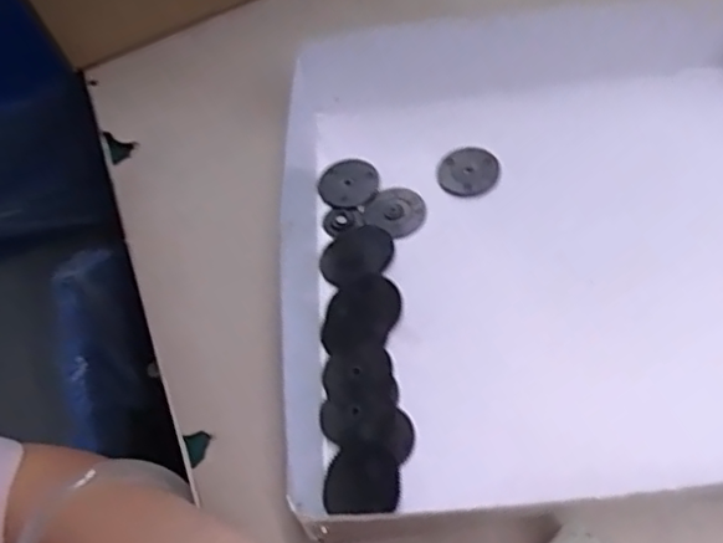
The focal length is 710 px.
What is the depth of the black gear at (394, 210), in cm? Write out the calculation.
Opposite edges: (362, 213), (426, 213)
Real size ≈ 2.8 cm
Apparent size = 426 - 362 = 64 px
Depth = focal length × real size / apparent size = 710 × 2.8 / 64 = 31.1 cm
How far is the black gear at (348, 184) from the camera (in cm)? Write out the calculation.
Opposite edges: (317, 183), (380, 183)
Real size ≈ 2.7 cm
Apparent size = 380 - 317 = 63 px
Depth = focal length × real size / apparent size = 710 × 2.7 / 63 = 30.4 cm
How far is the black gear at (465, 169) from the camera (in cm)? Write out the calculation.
Opposite edges: (436, 172), (501, 172)
Real size ≈ 2.8 cm
Apparent size = 501 - 436 = 65 px
Depth = focal length × real size / apparent size = 710 × 2.8 / 65 = 30.6 cm
